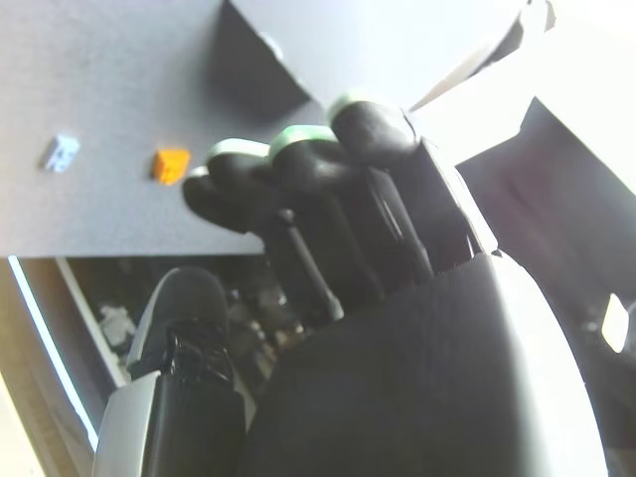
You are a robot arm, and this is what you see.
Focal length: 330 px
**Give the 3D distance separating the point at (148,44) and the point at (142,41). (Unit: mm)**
Approx. 5 millimeters

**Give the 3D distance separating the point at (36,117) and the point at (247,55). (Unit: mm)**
Approx. 183 millimeters

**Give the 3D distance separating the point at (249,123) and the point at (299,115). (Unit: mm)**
Approx. 74 millimeters

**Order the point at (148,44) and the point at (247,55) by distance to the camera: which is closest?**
The point at (148,44)

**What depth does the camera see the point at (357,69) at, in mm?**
Approx. 219 millimeters

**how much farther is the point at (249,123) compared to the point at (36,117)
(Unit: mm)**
Approx. 146 millimeters

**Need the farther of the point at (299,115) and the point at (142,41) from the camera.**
The point at (299,115)

